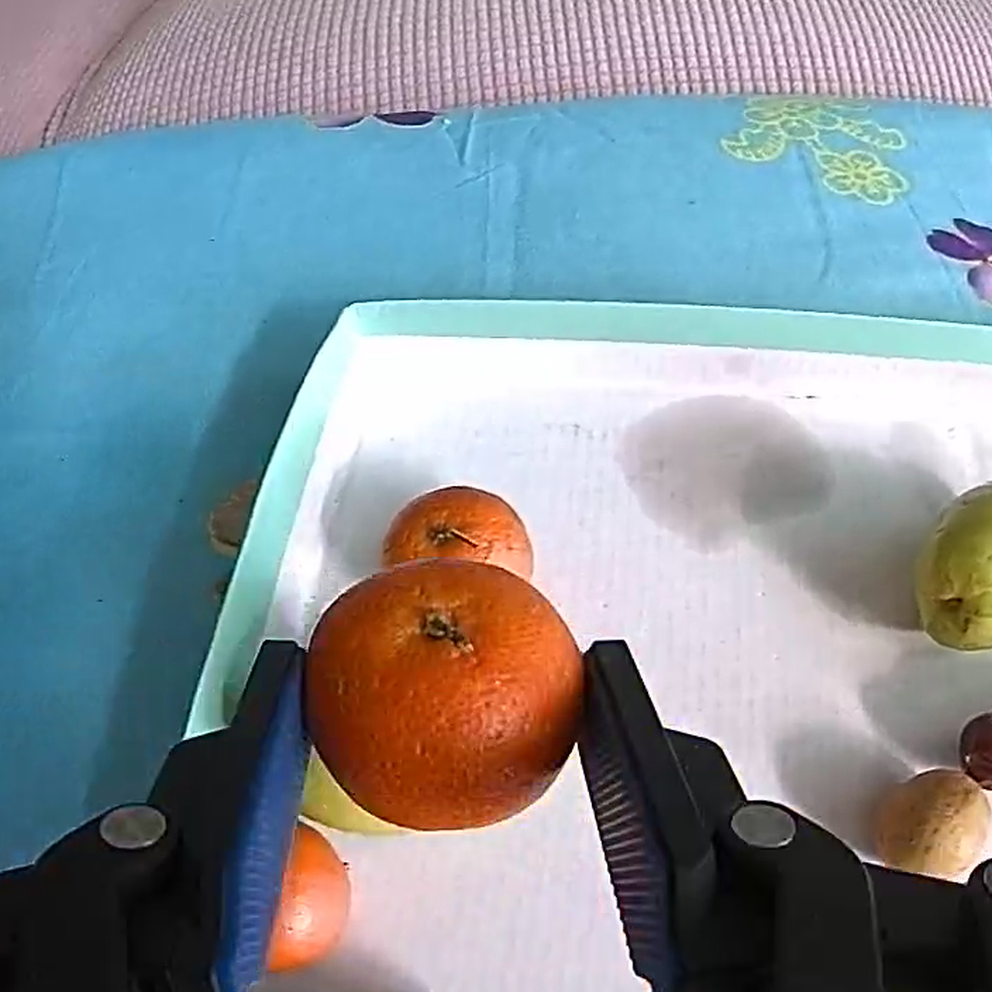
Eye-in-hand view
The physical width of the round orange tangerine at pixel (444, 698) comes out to 3.6 centimetres.
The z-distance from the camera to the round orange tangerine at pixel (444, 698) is 10.0 centimetres.
